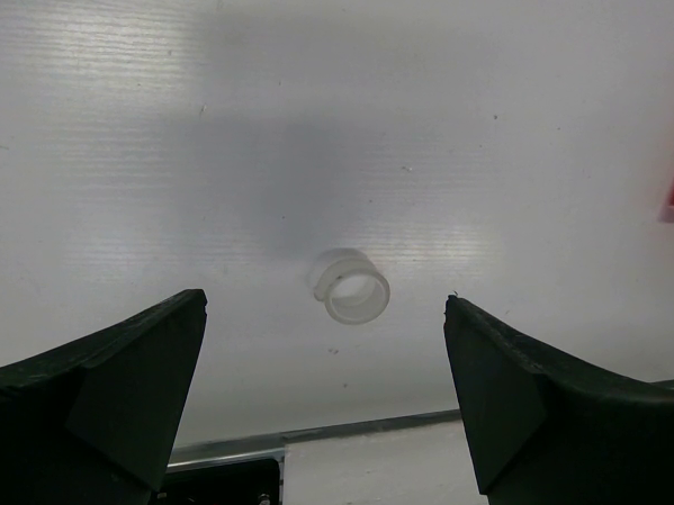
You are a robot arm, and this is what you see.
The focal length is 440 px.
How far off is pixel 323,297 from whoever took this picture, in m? 0.340 metres
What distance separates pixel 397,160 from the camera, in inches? 12.5 inches
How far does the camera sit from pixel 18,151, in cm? 25.6 centimetres
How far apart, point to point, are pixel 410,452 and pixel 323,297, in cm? 20.9 centimetres
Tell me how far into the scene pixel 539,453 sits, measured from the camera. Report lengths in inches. 3.1 inches
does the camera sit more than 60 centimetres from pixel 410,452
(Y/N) N
